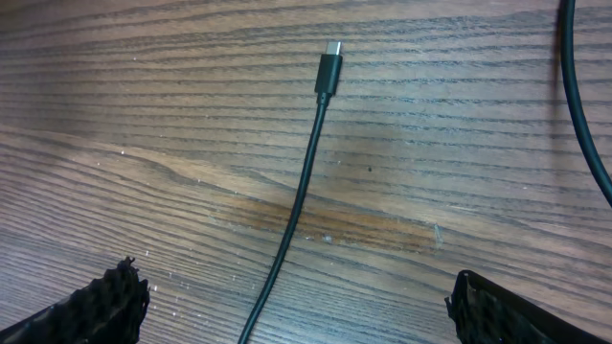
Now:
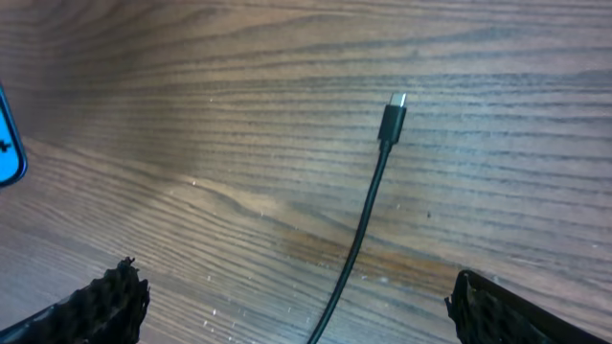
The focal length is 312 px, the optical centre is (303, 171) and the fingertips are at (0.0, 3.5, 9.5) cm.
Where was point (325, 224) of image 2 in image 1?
[265, 186]
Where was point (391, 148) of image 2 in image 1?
[329, 101]
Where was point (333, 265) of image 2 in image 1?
[276, 228]
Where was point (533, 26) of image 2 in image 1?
out of view
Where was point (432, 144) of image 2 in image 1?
[370, 94]
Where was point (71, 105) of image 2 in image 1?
out of view
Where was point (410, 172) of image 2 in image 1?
[349, 125]
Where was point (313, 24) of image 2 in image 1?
out of view
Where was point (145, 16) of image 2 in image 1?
out of view
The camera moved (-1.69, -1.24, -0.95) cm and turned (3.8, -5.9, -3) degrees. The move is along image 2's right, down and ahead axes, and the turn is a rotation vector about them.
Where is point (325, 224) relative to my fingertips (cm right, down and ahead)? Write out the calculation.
Match in image 1: (265, 186)
Lens distortion: small
Without the rotation = (265, 186) rotated by (-3.8, 5.9, 3) degrees = (296, 205)
Disparity in x = 296 - 325 = -29 px
Pixels from centre = 296 - 303 = -7 px
Depth = (focal length * move right - pixels from centre * move ahead) / disparity = (312 * (-1.69) - (-7) * (-0.95)) / (-29) = (-527.28 - 6.65) / (-29) = -533.93 / (-29) = 18.4 cm
Right of the camera = (x - centre x) * depth / focal length = (325 - 303) * 18.4 / 312 = 1.3 cm
Down from the camera = (y - centre y) * depth / focal length = (224 - 171) * 18.4 / 312 = 3.1 cm
Offset = (right, down, depth) - fingertips = (1.3, 3.1, 18.4) - (0.0, 3.5, 9.5) = (1.3, -0.4, 8.9) cm
Would closing now pinch that exact spot? no
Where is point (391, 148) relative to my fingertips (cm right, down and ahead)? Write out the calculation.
Match in image 1: (329, 101)
Lens distortion: small
Without the rotation = (329, 101) rotated by (-3.8, 5.9, 3) degrees = (364, 124)
Disparity in x = 364 - 391 = -27 px
Pixels from centre = 364 - 303 = 61 px
Depth = (focal length * move right - pixels from centre * move ahead) / disparity = (312 * (-1.69) - 61 * (-0.95)) / (-27) = (-527.28 - (-57.95)) / (-27) = -469.33 / (-27) = 17.4 cm
Right of the camera = (x - centre x) * depth / focal length = (391 - 303) * 17.4 / 312 = 4.9 cm
Down from the camera = (y - centre y) * depth / focal length = (148 - 171) * 17.4 / 312 = -1.3 cm
Offset = (right, down, depth) - fingertips = (4.9, -1.3, 17.4) - (0.0, 3.5, 9.5) = (4.9, -4.8, 7.9) cm
Would closing now pinch that exact spot? no
